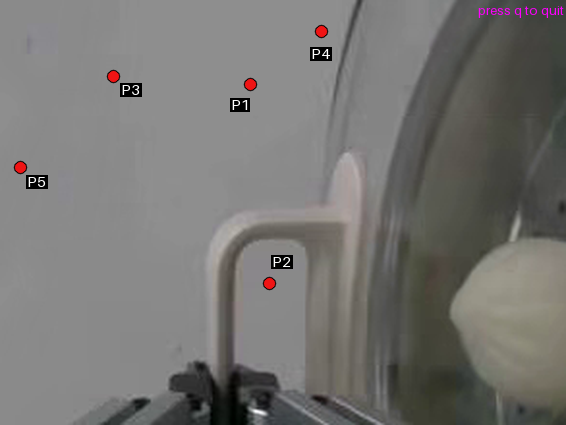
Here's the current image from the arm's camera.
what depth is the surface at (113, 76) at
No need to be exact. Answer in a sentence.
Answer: It's 47 cm away.
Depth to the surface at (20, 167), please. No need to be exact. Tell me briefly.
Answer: Looks like 46 cm.
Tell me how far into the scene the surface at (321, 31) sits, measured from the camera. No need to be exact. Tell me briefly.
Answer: 49 cm, roughly.
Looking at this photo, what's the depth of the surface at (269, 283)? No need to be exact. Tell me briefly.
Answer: Maybe 49 cm.
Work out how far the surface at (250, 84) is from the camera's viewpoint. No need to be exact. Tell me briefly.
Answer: Looks like 48 cm.
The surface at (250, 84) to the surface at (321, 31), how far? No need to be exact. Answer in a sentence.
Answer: My estimate is 7 cm.
